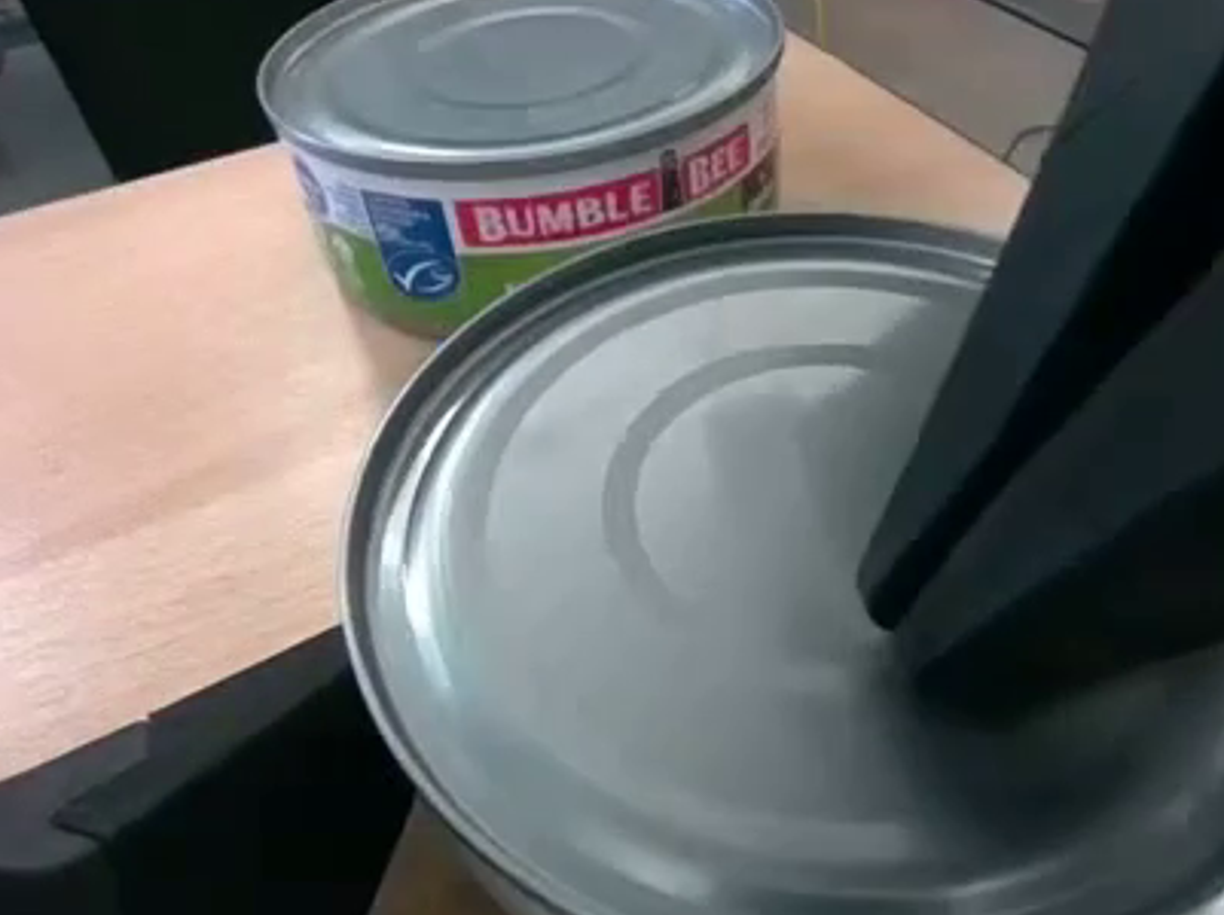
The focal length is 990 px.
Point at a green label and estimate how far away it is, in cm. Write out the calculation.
Position in the image: (425, 257)
Endpoints: (325, 250), (772, 184)
Span in pixels = sqrt((772 - 325)^2 + (250 - 184)^2) = 452 px
True span: about 7.5 cm
Distance from the camera = focal length * true span / span in pixels = 990 * 7.5 / 452 = 16.4 cm
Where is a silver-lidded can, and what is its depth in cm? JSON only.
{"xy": [755, 608], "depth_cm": 8.8}
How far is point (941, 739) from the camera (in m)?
0.078
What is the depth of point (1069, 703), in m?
0.079
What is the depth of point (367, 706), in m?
0.088
